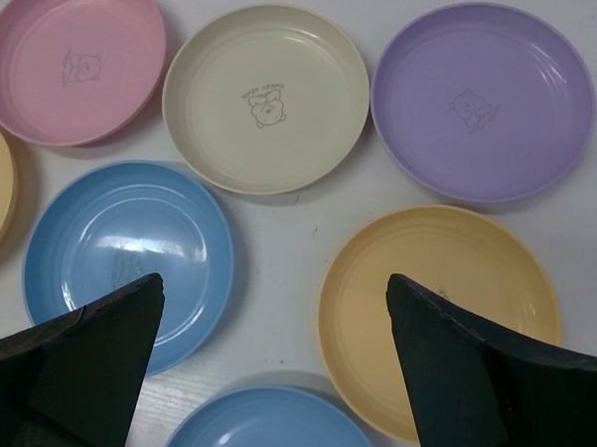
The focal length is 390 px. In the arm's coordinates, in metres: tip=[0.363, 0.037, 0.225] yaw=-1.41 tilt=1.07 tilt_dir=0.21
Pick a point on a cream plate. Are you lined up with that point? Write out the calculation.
Cream plate: at (266, 93)
Spot straight below the gripper: (303, 299)
Error right in the image ≈ -0.035 m
Error up in the image ≈ 0.202 m
Image right, in the arm's axes = (cos(yaw), sin(yaw)) = (cos(-1.41), sin(-1.41)) = (0.160, -0.987)
Image up, in the arm's axes = (-sin(yaw), cos(yaw)) = (0.987, 0.160)
Move = error right · image right + error up · image up = -0.035 · (0.160, -0.987) + 0.202 · (0.987, 0.160) = (0.194, 0.067) m
New position = tip + move = (0.363, 0.037) + (0.194, 0.067) = (0.557, 0.104) m
Distance to move = √(0.194² + 0.067²) = 0.205 m
Lined up (within 0.02 m)? 0.205 ≥ 0.02, so no
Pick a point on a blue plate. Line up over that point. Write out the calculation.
Blue plate: at (127, 221)
Spot straight below the gripper: (303, 299)
Error right in the image ≈ -0.170 m
Error up in the image ≈ 0.074 m
Image right, in the arm's axes = (cos(yaw), sin(yaw)) = (cos(-1.41), sin(-1.41)) = (0.160, -0.987)
Image up, in the arm's axes = (-sin(yaw), cos(yaw)) = (0.987, 0.160)
Move = error right · image right + error up · image up = -0.170 · (0.160, -0.987) + 0.074 · (0.987, 0.160) = (0.046, 0.180) m
New position = tip + move = (0.363, 0.037) + (0.046, 0.180) = (0.409, 0.217) m
Distance to move = √(0.046² + 0.180²) = 0.186 m
Already lined up (within 0.02 m)? 0.186 ≥ 0.02, so no
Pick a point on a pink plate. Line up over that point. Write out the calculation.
Pink plate: at (73, 66)
Spot straight below the gripper: (303, 299)
Error right in the image ≈ -0.245 m
Error up in the image ≈ 0.245 m
Image right, in the arm's axes = (cos(yaw), sin(yaw)) = (cos(-1.41), sin(-1.41)) = (0.160, -0.987)
Image up, in the arm's axes = (-sin(yaw), cos(yaw)) = (0.987, 0.160)
Move = error right · image right + error up · image up = -0.245 · (0.160, -0.987) + 0.245 · (0.987, 0.160) = (0.203, 0.281) m
New position = tip + move = (0.363, 0.037) + (0.203, 0.281) = (0.566, 0.318) m
Distance to move = √(0.203² + 0.281²) = 0.347 m
Already lined up (within 0.02 m)? 0.347 ≥ 0.02, so no
